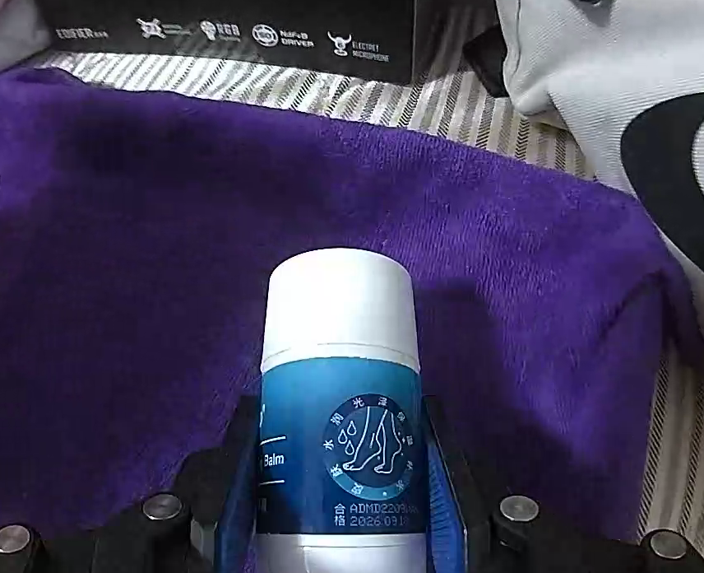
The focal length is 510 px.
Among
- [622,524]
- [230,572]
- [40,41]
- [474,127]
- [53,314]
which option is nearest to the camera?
[230,572]

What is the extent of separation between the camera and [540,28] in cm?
13.6

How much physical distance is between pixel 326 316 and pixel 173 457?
0.07m

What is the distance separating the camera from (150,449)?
0.433ft

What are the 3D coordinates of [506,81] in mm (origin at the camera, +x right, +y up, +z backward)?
(58, 77, -173)

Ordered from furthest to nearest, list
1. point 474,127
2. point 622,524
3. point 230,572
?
point 474,127 → point 622,524 → point 230,572

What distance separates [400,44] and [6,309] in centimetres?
18.0

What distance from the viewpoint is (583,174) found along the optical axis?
0.17 metres

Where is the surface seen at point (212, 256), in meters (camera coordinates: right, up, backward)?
(-0.045, 0.010, -0.158)

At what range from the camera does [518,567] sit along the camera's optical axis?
0.07 meters

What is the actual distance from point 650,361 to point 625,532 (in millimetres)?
41

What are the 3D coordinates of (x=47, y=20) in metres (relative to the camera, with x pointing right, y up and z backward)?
(-0.166, 0.146, -0.213)

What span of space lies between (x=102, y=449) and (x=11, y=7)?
0.802 ft

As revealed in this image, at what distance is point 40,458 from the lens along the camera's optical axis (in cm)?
13.1

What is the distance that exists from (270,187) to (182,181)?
34mm

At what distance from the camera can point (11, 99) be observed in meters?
0.17

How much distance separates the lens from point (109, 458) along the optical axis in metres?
0.13

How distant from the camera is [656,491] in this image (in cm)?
12.2

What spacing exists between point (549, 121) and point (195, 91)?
0.492 ft

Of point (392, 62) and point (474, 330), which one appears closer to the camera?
point (474, 330)

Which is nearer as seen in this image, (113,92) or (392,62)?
(113,92)

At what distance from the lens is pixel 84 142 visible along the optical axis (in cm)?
16.8

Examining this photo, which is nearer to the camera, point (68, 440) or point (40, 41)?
point (68, 440)
